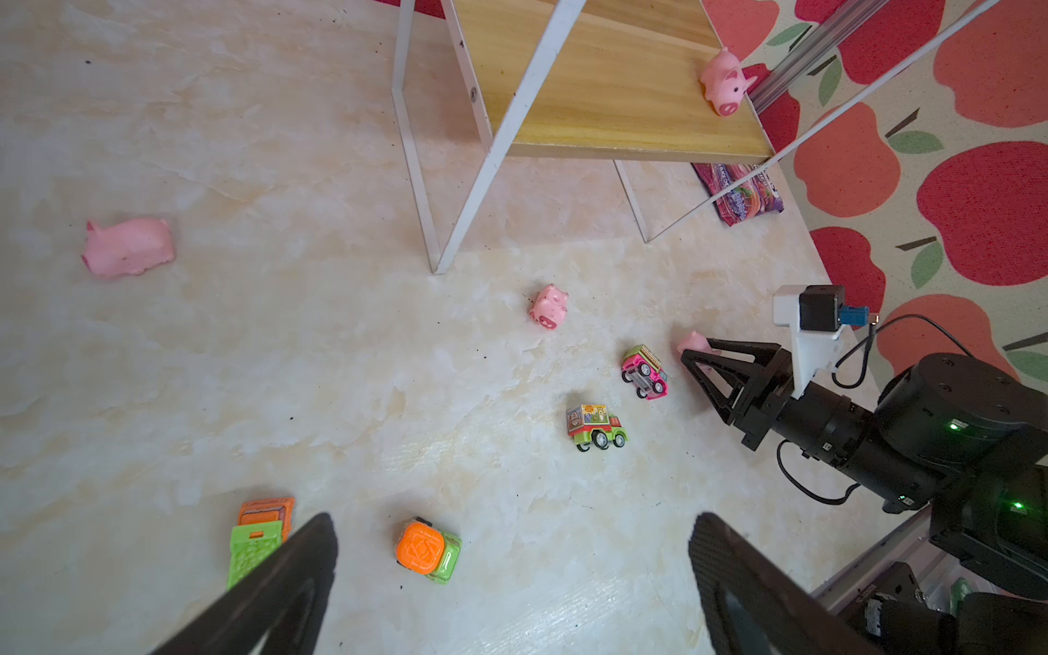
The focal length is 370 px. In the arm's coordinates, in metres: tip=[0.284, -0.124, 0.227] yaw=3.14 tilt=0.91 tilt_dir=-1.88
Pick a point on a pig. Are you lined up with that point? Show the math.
Pig: pixel (722, 80)
Spot straight below the gripper: (410, 498)
Offset right in the image ~ 0.203 m
Offset up in the image ~ 0.297 m
Image right, in the arm's axes = (cos(yaw), sin(yaw)) = (cos(3.14), sin(3.14)) = (-1.000, 0.002)
Image up, in the arm's axes = (-sin(yaw), cos(yaw)) = (-0.002, -1.000)
Move = offset right * image right + offset up * image up = 0.203 * (-1.000, 0.002) + 0.297 * (-0.002, -1.000) = (-0.204, -0.297) m
Goal = tip + move = (0.284, -0.124) + (-0.204, -0.297) = (0.080, -0.421) m
Length of the move = sqrt((-0.204)**2 + (-0.297)**2) = 0.360 m
Lined up (within 0.02 m)? 0.360 >= 0.02, so no
